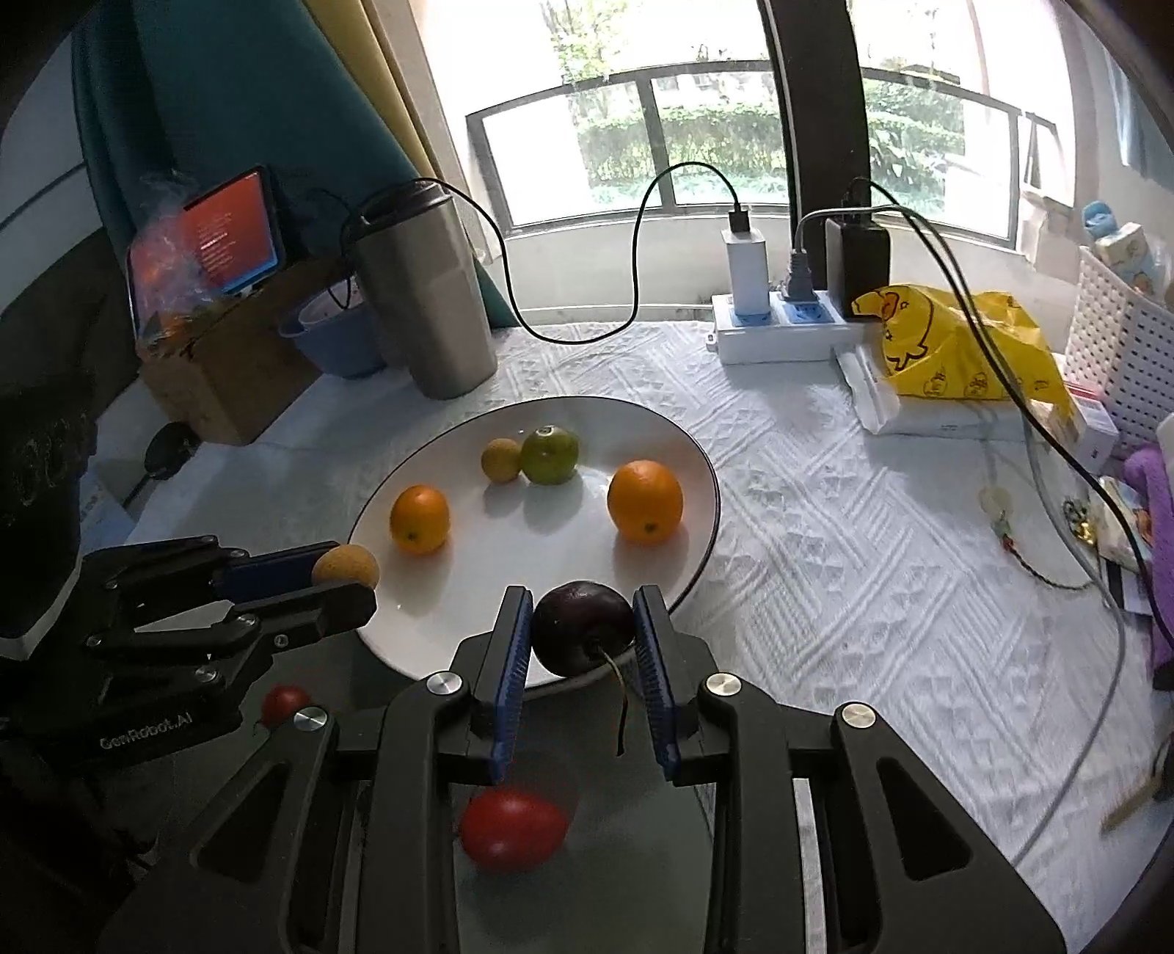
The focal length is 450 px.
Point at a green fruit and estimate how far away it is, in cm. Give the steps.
Pixel: (552, 448)
Edges: (549, 425), (549, 483)
Apparent size = 483 - 425 = 58 px
True size ≈ 3.0 cm
Distance = focal length × true size / apparent size = 450 × 3.0 / 58 = 23.3 cm
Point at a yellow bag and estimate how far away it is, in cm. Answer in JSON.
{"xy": [931, 349], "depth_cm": 18.1}
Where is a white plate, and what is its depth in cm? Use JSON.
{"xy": [540, 538], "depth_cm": 21.7}
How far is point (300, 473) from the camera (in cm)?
32.6
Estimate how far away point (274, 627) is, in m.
0.113
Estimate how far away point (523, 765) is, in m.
0.142
